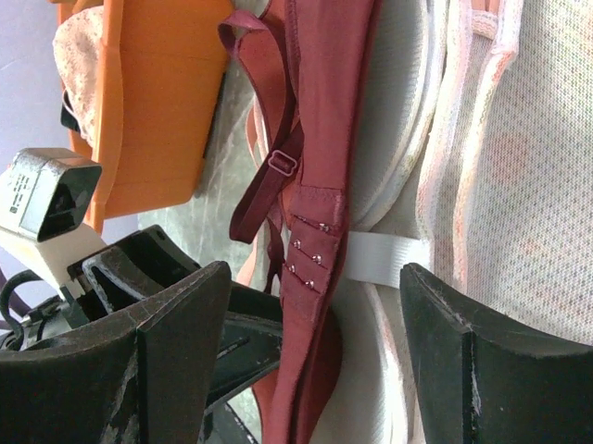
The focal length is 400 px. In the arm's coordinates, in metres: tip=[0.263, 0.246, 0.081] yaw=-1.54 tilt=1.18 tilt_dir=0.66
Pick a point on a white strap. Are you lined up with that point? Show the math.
White strap: pixel (379, 252)
Where the gripper would land if it went straight down: (436, 258)
Gap right in the image: about -0.010 m
Gap up in the image: about 0.004 m
Image right, in the arm's axes = (cos(yaw), sin(yaw)) = (cos(-1.54), sin(-1.54)) = (0.031, -1.000)
Image up, in the arm's axes = (-sin(yaw), cos(yaw)) = (1.000, 0.031)
Move = gap right * image right + gap up * image up = -0.010 * (0.031, -1.000) + 0.004 * (1.000, 0.031) = (0.004, 0.010) m
Target = tip + move = (0.263, 0.246) + (0.004, 0.010) = (0.267, 0.256) m
Length of the move = sqrt(0.004^2 + 0.010^2) = 0.011 m
Lined up (within 0.02 m)? 0.011 < 0.02, so yes
